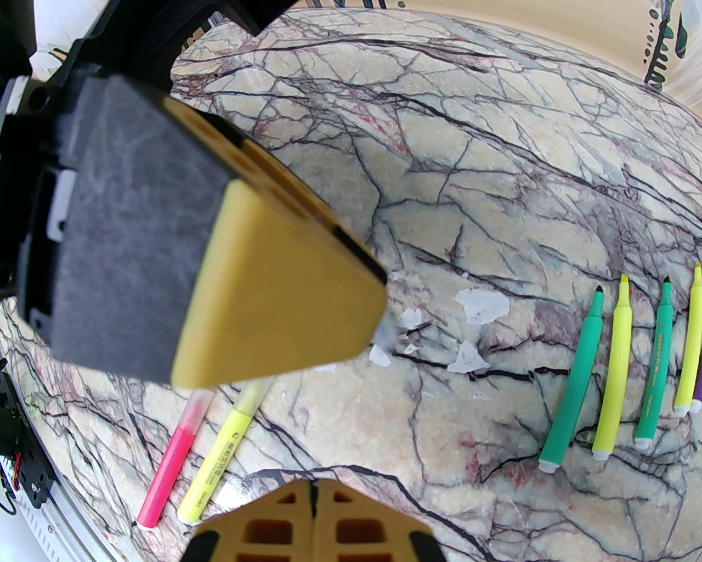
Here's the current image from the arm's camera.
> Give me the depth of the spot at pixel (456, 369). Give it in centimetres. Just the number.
20.8
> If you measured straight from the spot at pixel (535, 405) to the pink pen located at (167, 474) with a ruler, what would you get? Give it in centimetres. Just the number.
25.1
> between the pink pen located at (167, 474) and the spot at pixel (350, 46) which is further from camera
spot at pixel (350, 46)
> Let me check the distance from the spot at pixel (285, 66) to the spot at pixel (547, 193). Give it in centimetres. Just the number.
33.5
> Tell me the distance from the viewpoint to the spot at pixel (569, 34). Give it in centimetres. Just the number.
28.7
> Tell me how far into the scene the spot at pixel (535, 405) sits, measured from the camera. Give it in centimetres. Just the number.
18.2
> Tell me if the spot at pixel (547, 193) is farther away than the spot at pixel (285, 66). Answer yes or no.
no
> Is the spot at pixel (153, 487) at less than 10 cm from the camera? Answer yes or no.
no
